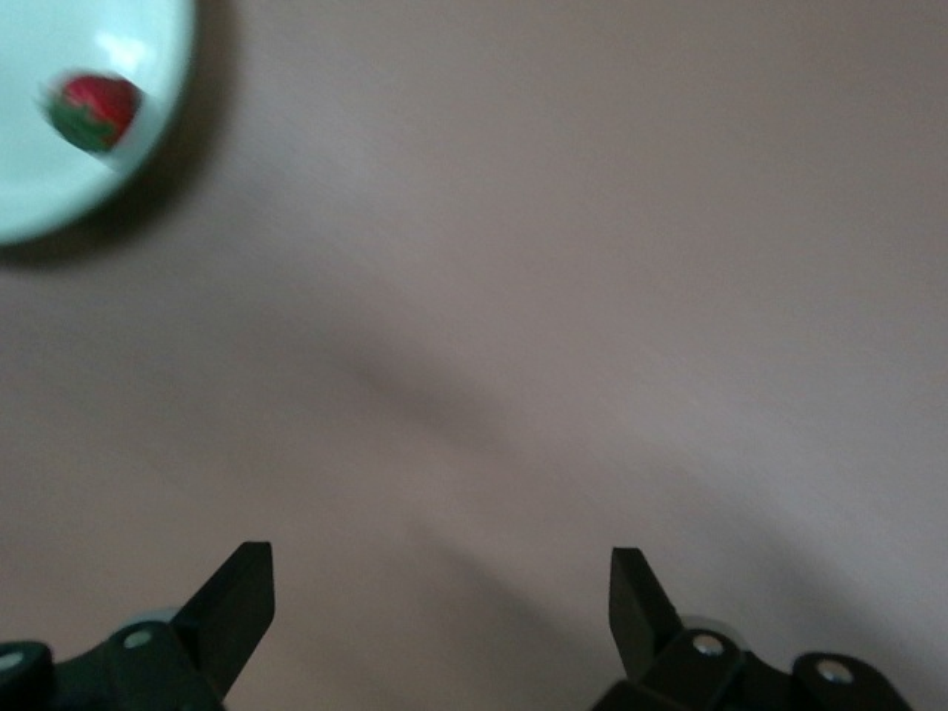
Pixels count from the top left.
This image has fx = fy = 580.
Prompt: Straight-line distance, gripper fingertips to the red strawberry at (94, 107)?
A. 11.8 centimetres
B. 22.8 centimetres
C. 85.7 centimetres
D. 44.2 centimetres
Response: B

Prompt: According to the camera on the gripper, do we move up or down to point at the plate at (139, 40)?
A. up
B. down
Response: A

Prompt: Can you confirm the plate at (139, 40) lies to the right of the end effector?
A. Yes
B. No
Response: B

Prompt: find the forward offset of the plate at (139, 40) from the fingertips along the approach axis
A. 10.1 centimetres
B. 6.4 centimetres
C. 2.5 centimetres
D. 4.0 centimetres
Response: A

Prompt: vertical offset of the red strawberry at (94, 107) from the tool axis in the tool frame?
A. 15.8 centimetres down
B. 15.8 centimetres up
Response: B

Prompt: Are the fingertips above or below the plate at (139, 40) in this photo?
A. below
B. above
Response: A

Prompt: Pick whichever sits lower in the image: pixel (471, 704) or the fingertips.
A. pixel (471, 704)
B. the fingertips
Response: A

